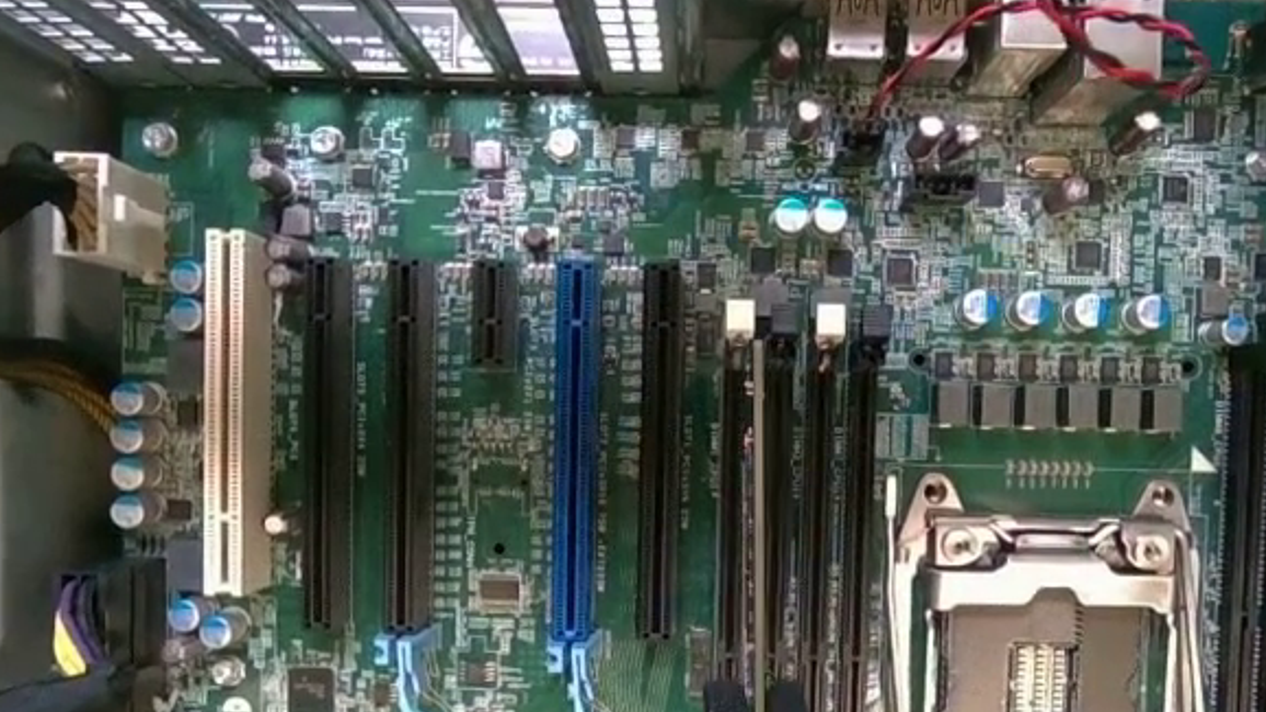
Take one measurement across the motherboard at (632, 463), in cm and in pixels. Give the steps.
True span ≈ 27.1 cm
Endpoints: (122, 504), (1227, 417)
Span in the image = √((1227 - 122)² + (504 - 417)²) = 1108 px
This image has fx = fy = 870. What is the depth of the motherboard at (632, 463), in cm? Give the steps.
Distance = focal length · true span / span in the image = 870 · 27.1 / 1108 = 21.3 cm
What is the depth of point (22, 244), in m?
0.195
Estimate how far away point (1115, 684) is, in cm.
21.2
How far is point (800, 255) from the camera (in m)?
0.212
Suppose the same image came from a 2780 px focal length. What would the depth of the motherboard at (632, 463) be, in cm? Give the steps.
Distance = focal length · true span / span in the image = 2780 · 27.1 / 1108 = 68.0 cm
